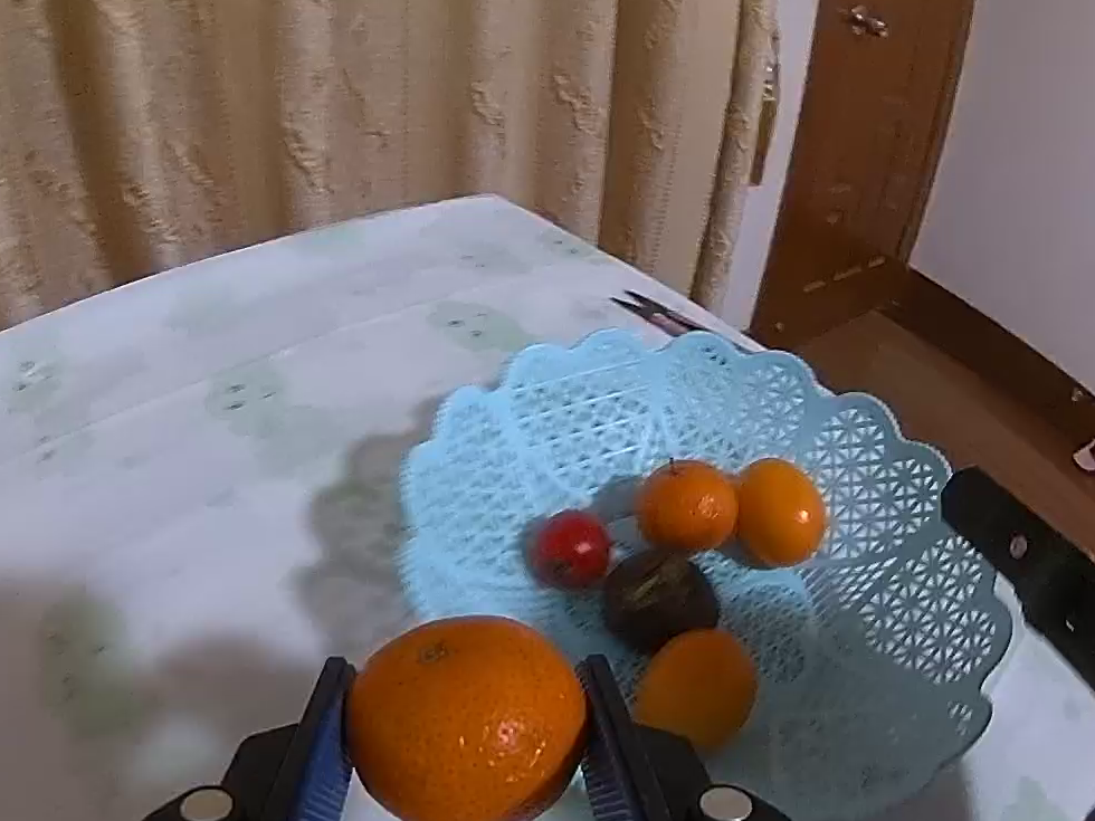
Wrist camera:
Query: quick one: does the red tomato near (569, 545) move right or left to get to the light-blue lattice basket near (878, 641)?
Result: right
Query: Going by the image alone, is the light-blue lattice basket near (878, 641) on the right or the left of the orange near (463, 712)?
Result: right
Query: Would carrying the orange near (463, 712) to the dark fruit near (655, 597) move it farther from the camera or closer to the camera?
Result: farther
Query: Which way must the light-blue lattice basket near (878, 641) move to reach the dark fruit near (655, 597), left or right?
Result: left
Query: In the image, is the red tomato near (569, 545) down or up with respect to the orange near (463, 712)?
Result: up
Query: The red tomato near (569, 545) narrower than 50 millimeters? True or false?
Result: True
